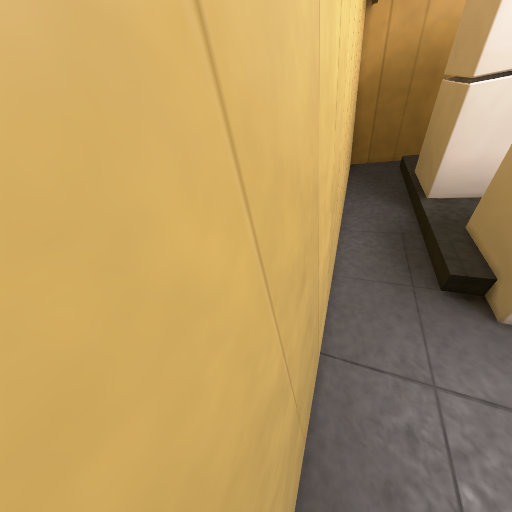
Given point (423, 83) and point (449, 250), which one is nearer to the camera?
point (449, 250)

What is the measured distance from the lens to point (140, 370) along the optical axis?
0.070 metres

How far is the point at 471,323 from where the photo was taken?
944mm

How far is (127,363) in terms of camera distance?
0.215 ft

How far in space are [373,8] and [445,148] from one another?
1.806m

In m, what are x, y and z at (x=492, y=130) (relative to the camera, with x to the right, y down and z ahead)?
(1.481, -0.786, 1.221)

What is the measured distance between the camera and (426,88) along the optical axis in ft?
7.005

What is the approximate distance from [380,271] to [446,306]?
35.7 cm

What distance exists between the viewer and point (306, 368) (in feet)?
1.730

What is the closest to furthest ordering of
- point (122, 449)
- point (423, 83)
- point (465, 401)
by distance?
1. point (122, 449)
2. point (465, 401)
3. point (423, 83)

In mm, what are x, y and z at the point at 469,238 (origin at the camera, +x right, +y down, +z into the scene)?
(1294, -106, 1182)

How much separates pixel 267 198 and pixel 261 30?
10.3cm

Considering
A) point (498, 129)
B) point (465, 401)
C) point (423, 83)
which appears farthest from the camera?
point (423, 83)

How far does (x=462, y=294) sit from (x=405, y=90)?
2438 millimetres

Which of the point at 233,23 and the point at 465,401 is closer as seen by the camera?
the point at 233,23

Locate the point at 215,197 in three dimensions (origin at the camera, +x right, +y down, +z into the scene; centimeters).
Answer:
(-2.1, -3.0, 9.9)

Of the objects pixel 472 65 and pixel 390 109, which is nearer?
pixel 472 65

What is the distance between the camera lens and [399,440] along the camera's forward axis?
70.1cm

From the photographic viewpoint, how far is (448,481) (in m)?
0.614

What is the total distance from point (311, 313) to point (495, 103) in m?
1.768

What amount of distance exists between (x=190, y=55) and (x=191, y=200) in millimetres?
55

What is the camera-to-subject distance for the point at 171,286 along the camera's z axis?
0.079 meters

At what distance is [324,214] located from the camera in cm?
54.1
